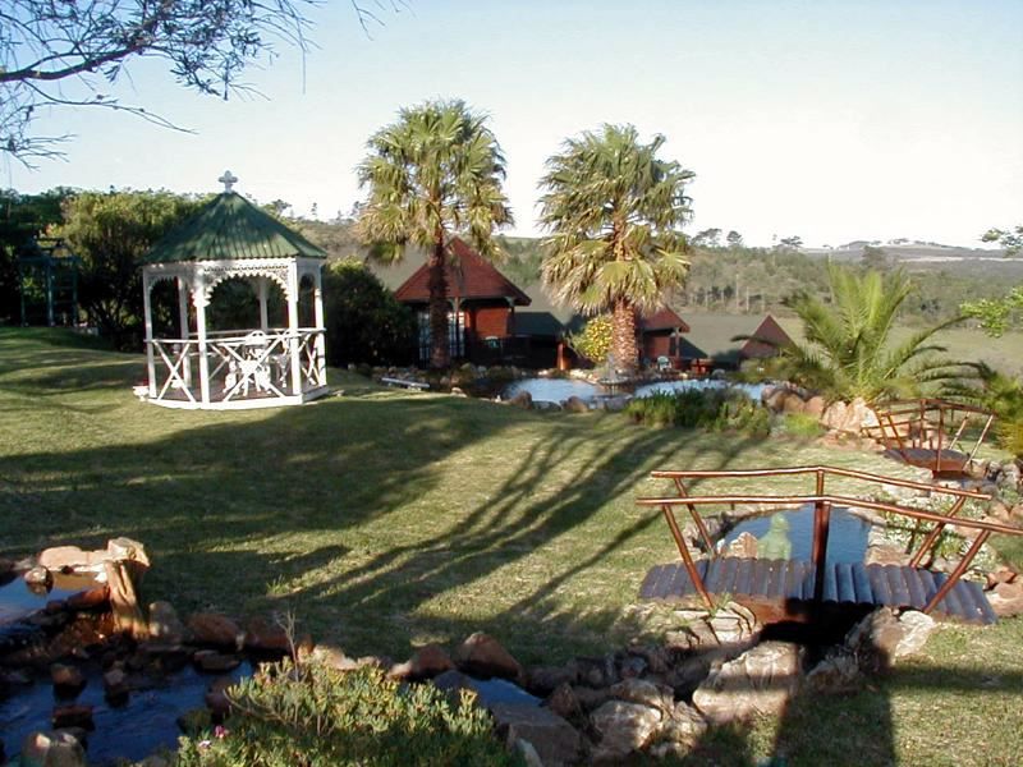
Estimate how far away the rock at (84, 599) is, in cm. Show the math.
Opposite edges: (65, 604), (109, 592)
Physical size ≈ 29.8 cm
Size in the image = √((109 − 65)² + (604 − 592)²) = 46 px
Focal length ≈ 1020 px
Depth = focal length × physical size / size in the image = 1020 × 29.8 / 46 = 660.8 cm
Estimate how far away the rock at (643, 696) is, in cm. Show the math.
Opposite edges: (611, 686), (674, 705)
Physical size ≈ 33.9 cm
Size in the image = √((674 − 611)² + (705 − 686)²) = 66 px
Depth = focal length × physical size / size in the image = 1020 × 33.9 / 66 = 523.9 cm
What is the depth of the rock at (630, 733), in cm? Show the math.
Opposite edges: (589, 723), (663, 723)
Physical size ≈ 35.3 cm
Size in the image = 663 − 589 = 74 px
Depth = focal length × physical size / size in the image = 1020 × 35.3 / 74 = 486.6 cm
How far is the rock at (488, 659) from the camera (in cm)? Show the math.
Opposite edges: (456, 649), (522, 670)
Physical size ≈ 39.5 cm
Size in the image = √((522 − 456)² + (670 − 649)²) = 69 px
Depth = focal length × physical size / size in the image = 1020 × 39.5 / 69 = 583.9 cm
